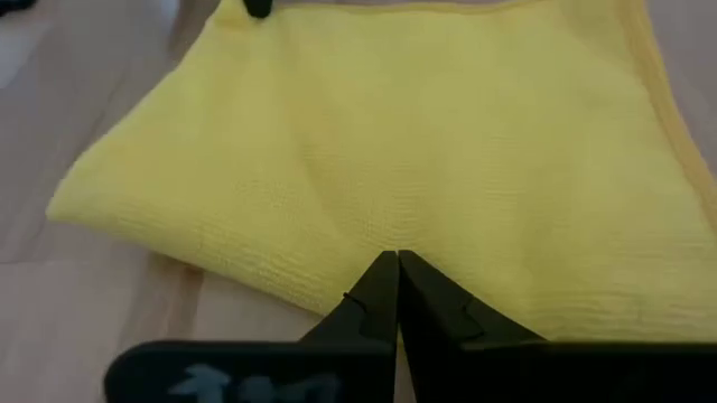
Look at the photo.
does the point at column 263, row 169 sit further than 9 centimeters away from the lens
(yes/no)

Yes.

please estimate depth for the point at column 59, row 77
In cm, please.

19.4 centimeters.

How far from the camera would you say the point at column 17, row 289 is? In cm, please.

12.8 centimeters.

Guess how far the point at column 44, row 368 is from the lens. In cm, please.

11.2 centimeters.

